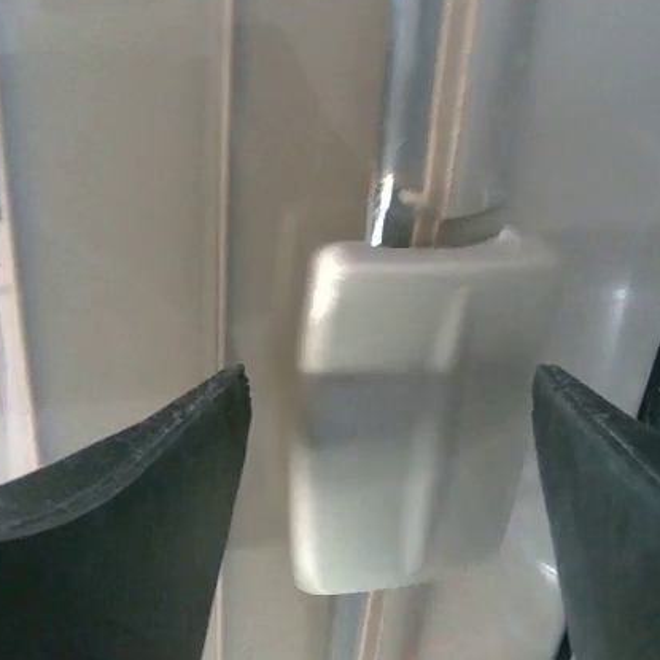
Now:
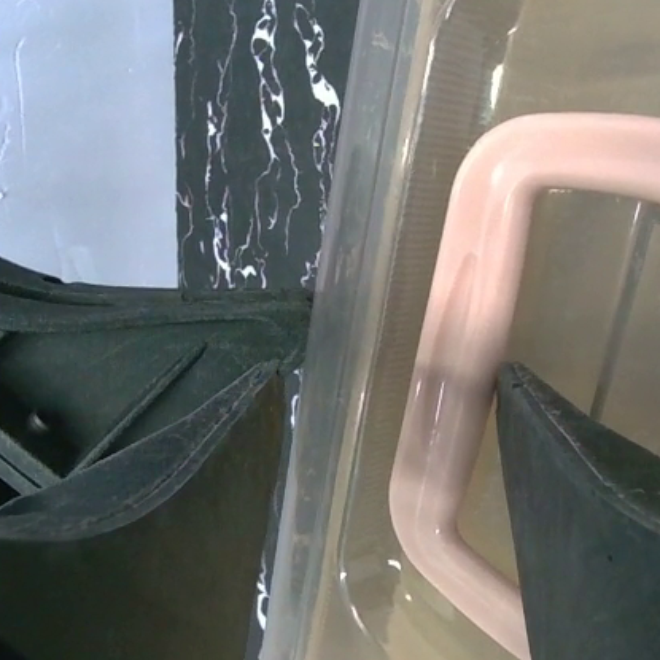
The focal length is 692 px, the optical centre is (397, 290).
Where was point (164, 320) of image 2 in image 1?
moved
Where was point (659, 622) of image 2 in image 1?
on the gripper
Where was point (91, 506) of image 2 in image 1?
on the gripper
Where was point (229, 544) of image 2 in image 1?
on the gripper
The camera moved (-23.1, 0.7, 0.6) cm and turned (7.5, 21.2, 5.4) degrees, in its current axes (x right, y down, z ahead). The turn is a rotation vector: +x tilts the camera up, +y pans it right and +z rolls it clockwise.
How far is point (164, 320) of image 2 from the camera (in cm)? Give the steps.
Match in image 1: it moved, so can't triangulate
Estimated depth ≈ 18.3 cm
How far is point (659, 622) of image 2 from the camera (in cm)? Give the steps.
Match in image 1: it moves with the camera, so can't triangulate
Estimated depth ≈ 6.1 cm
